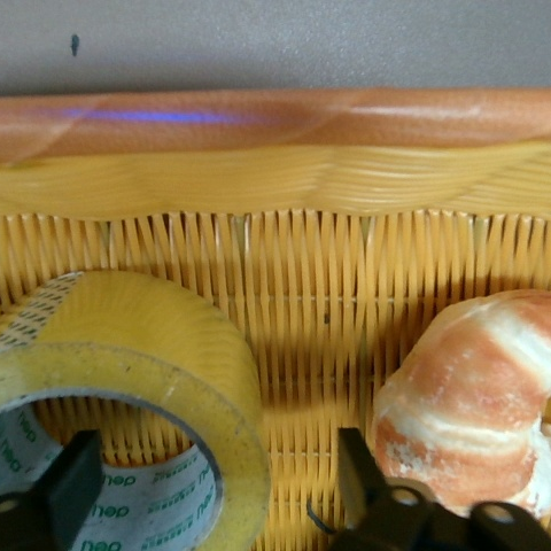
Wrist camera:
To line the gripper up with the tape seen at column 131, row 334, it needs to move 22 mm to the left.
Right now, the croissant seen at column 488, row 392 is 92 mm from the gripper tips.
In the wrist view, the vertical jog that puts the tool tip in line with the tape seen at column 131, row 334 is 49 mm up.
